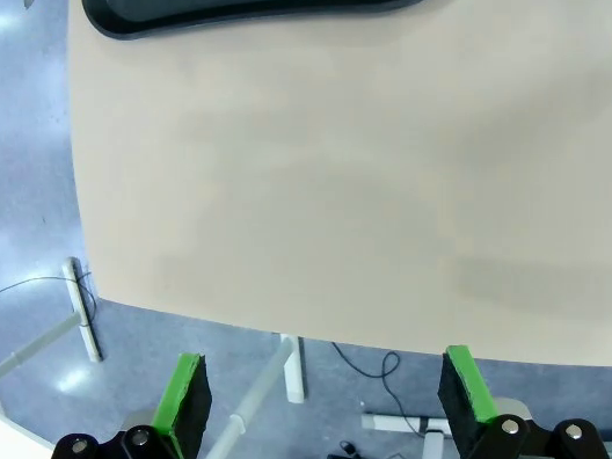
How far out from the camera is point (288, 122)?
0.243 meters

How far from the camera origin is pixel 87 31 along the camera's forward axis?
26.9 cm

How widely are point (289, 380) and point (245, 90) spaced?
4.120 feet

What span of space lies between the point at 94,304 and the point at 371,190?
166.6cm

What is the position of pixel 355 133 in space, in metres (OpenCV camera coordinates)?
(0.028, -0.054, 0.232)

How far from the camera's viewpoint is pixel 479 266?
0.230 meters

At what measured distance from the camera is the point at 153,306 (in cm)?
32.2

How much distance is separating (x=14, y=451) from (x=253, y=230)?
77.8cm

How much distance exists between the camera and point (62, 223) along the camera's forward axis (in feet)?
4.991

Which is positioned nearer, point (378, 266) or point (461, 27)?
point (461, 27)

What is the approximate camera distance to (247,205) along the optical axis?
26.7 centimetres

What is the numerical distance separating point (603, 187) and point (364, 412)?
1331 millimetres

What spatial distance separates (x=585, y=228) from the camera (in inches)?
8.02

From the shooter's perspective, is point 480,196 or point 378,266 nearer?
point 480,196

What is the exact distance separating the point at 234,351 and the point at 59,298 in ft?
2.988

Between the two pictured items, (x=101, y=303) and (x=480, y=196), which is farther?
(x=101, y=303)

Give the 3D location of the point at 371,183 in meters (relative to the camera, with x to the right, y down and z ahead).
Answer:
(0.037, -0.026, 0.238)

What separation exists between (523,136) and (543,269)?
3.10 inches

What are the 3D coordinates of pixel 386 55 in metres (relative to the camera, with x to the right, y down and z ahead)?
(0.043, -0.096, 0.214)

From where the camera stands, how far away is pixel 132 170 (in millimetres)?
290

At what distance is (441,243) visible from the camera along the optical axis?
234mm

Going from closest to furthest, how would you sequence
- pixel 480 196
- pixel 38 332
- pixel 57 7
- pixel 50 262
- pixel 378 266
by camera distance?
pixel 480 196 < pixel 378 266 < pixel 57 7 < pixel 50 262 < pixel 38 332

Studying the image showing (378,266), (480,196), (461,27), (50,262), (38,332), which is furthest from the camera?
(38,332)
